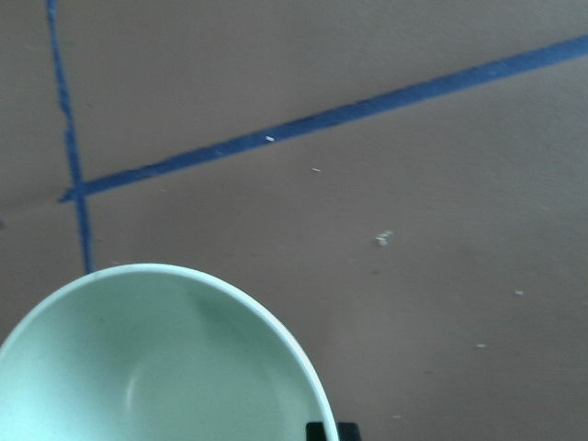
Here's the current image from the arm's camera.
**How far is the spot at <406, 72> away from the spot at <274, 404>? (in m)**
Around 0.188 metres.

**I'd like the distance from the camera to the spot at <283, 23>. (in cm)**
26.3 centimetres or so.

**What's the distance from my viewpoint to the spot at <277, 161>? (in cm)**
Approximately 26.2 centimetres.

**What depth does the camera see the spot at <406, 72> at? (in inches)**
The depth is 9.5 inches.

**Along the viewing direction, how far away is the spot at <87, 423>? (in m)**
About 0.183 metres.

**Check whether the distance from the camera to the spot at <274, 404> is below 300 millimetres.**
yep

